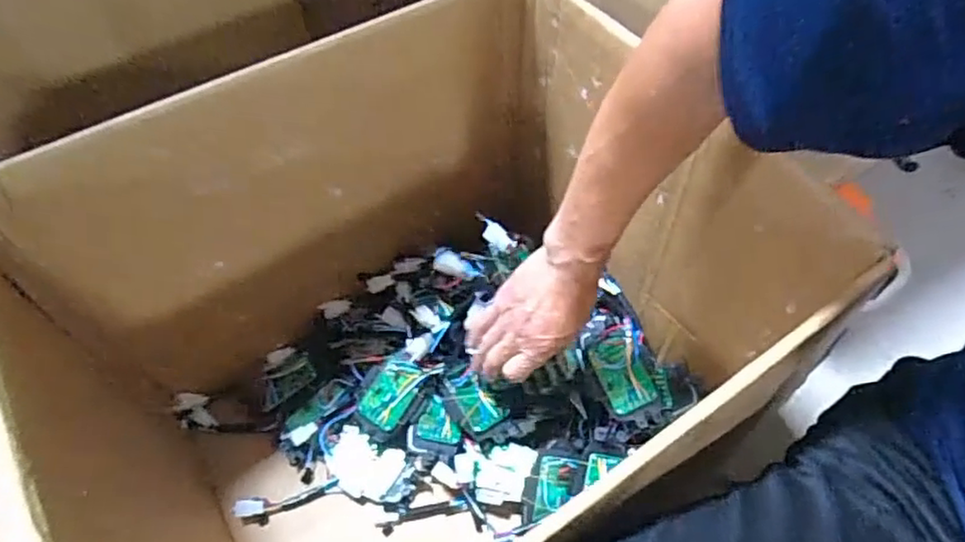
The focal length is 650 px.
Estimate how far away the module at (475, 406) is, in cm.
73.8
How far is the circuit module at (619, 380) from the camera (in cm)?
70.6
